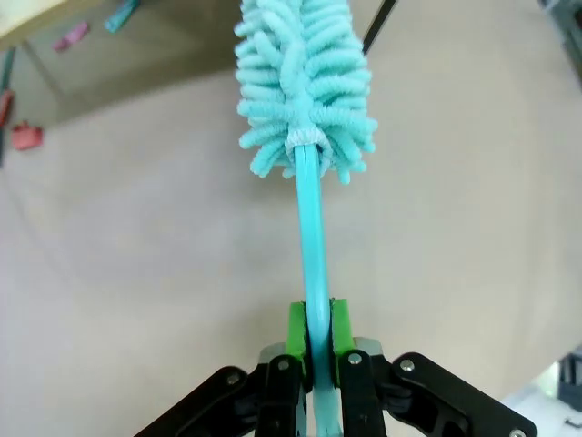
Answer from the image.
Operator: From this vantage point, how far off is the point at (62,126)?
A) 177 millimetres B) 391 millimetres C) 263 millimetres
Robot: C
Operator: camera to the point at (75,190) distance pls
A) 98 millimetres B) 160 millimetres C) 261 millimetres D) 60 millimetres
Robot: C
Operator: What's the range from the camera to the point at (439,129)?
A) 626 millimetres B) 308 millimetres
Robot: B
